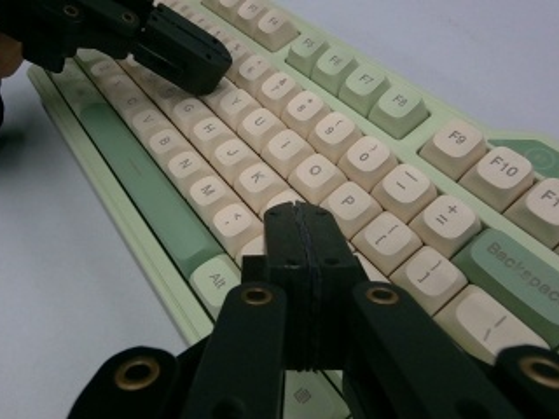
Give me the depth of the spot at (130,287). Answer in m.
Answer: 0.169 metres
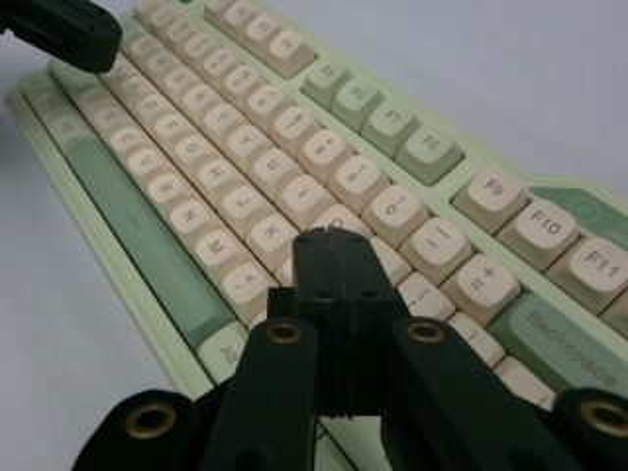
Give me the depth of the spot at (627,75). Answer in m.
Answer: 0.217 metres
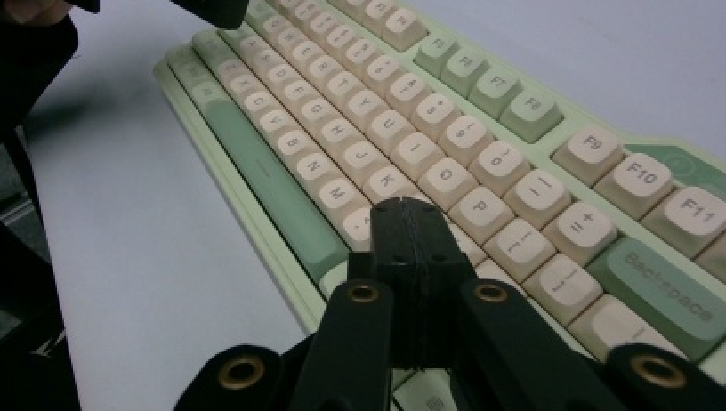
Give me the depth of the spot at (285,248). Answer in m.
Answer: 0.157 metres
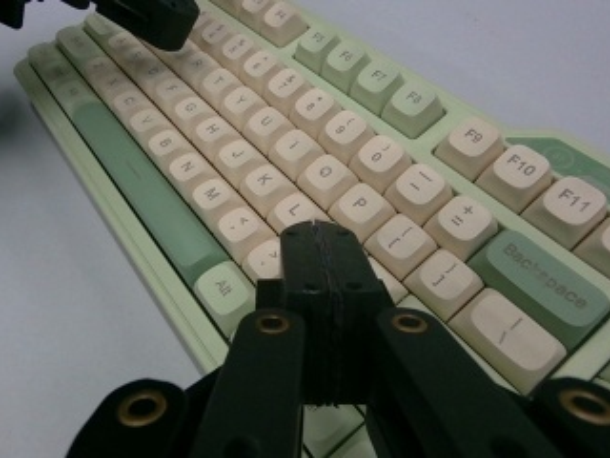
Give me the depth of the spot at (302,199). Answer in m.
Answer: 0.155 metres
